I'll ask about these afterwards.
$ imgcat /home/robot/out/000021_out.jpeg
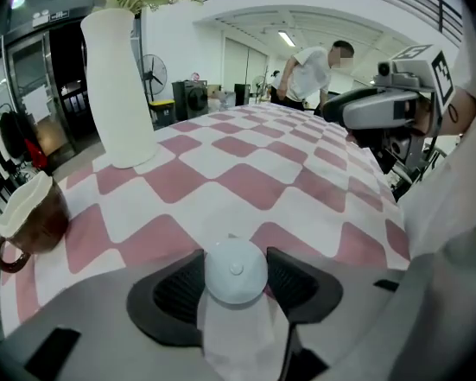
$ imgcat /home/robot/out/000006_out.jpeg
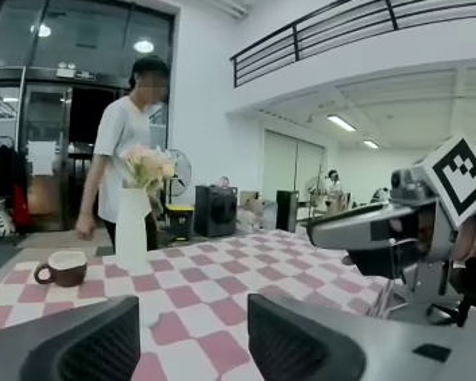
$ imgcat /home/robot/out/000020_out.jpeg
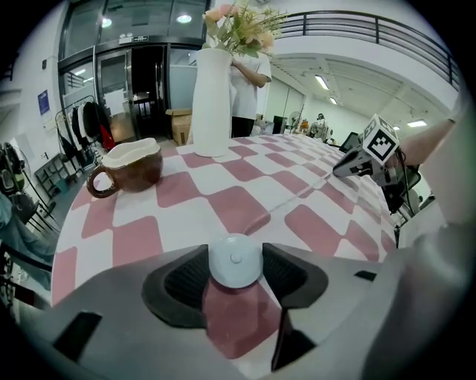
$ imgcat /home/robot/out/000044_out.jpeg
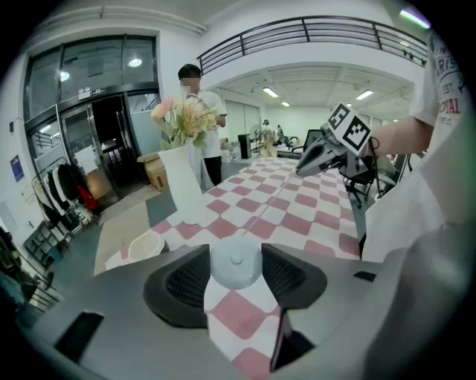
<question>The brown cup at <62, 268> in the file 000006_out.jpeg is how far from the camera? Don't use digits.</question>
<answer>thirty-two centimetres</answer>
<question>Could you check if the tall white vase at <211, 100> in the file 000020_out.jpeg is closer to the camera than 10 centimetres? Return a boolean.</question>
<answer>false</answer>
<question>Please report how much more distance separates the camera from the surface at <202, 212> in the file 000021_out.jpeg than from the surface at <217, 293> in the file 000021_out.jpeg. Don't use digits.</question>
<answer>six centimetres</answer>
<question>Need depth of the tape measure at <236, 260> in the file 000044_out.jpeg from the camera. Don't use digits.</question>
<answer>nine centimetres</answer>
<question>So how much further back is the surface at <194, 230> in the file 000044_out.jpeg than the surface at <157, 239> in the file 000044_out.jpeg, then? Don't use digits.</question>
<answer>ten centimetres</answer>
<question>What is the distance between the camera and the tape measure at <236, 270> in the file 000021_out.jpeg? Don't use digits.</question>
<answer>nine centimetres</answer>
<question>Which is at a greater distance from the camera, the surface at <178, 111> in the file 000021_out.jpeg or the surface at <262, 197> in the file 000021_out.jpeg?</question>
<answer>the surface at <178, 111> in the file 000021_out.jpeg</answer>
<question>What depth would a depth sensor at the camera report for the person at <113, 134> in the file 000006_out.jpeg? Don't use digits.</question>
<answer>eighty-one centimetres</answer>
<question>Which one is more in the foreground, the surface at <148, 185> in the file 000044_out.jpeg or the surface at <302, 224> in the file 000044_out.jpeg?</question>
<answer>the surface at <302, 224> in the file 000044_out.jpeg</answer>
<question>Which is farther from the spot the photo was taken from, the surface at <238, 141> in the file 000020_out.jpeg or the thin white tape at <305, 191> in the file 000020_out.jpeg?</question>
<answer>the surface at <238, 141> in the file 000020_out.jpeg</answer>
